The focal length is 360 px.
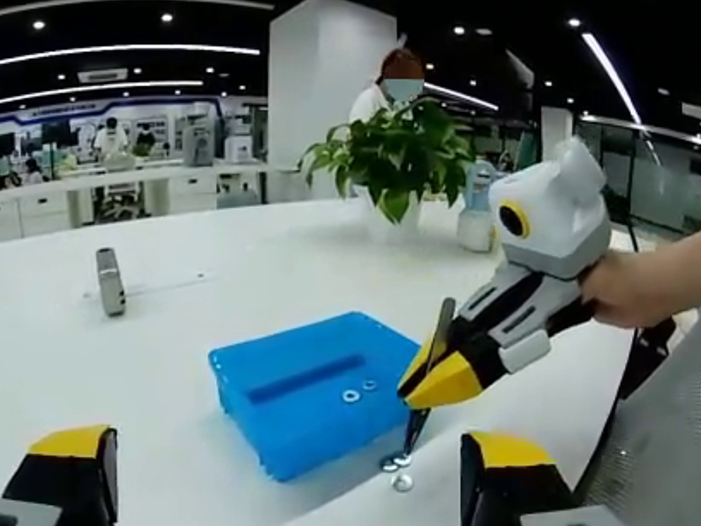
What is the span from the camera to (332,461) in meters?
0.25

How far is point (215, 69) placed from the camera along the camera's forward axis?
4605 millimetres

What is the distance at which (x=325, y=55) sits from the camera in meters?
2.82

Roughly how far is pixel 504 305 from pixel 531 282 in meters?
0.03

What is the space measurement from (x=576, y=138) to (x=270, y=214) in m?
0.96

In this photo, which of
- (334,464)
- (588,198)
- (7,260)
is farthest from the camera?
(7,260)

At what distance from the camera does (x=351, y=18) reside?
2857mm

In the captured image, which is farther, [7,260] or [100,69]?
[100,69]

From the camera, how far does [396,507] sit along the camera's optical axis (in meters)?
0.21

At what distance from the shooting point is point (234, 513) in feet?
0.62

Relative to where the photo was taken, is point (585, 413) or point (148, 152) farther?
point (148, 152)

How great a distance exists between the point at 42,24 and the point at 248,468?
188.20 inches

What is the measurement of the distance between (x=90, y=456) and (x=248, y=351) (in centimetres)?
23.2

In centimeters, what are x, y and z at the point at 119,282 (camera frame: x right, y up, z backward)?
(-30.2, -2.8, -40.7)

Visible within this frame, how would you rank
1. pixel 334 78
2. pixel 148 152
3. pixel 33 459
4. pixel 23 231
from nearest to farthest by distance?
pixel 33 459 → pixel 23 231 → pixel 334 78 → pixel 148 152

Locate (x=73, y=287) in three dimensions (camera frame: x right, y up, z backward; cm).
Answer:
(-45.9, -4.5, -47.5)

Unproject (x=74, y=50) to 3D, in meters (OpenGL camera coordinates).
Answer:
(-3.344, 2.728, -2.971)

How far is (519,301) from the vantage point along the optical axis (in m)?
0.24

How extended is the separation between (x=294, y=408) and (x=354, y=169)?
57.5 centimetres

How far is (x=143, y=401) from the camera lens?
0.28 metres

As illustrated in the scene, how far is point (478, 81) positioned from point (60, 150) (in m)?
6.23

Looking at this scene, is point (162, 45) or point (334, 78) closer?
point (334, 78)

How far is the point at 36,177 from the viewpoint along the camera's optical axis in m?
3.76
